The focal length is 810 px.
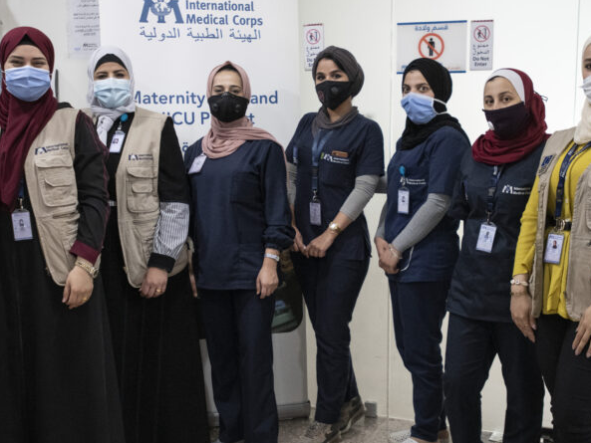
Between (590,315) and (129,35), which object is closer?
(590,315)

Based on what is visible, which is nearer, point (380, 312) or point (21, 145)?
point (21, 145)

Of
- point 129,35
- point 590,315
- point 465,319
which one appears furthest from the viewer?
point 129,35

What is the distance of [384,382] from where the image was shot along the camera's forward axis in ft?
12.2

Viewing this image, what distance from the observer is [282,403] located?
3512mm

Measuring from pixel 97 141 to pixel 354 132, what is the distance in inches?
37.2

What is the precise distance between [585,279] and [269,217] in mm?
1144

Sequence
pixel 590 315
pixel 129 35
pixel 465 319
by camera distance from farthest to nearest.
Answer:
pixel 129 35
pixel 465 319
pixel 590 315

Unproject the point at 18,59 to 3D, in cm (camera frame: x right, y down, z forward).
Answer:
(-84, -49, 247)

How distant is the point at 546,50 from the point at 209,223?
60.4 inches

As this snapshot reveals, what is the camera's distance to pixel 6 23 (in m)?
3.97

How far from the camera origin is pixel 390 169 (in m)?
2.95

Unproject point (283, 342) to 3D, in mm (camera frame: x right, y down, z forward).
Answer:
(-51, 522, 3486)

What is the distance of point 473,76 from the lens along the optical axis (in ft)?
11.2

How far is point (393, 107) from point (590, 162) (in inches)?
57.7

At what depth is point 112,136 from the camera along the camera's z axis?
2.81 meters

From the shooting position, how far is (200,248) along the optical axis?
293cm

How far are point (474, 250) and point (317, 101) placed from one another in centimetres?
146

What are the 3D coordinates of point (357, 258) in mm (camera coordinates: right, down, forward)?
(230, 137, 3026)

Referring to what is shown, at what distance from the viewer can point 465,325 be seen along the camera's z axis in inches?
103

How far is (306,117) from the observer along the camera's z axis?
3189 millimetres

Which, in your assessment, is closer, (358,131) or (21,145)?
(21,145)

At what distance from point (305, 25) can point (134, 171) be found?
1341 mm
